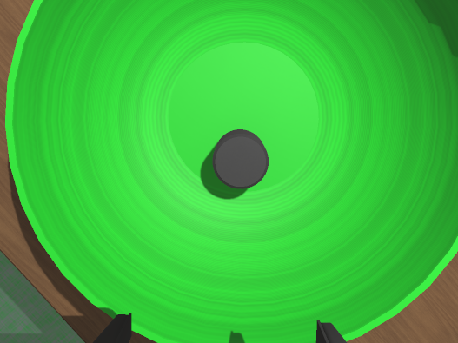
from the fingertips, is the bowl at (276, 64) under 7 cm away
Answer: no
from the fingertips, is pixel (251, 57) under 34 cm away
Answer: yes
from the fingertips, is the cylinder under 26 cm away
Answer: yes
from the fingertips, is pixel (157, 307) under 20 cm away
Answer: yes
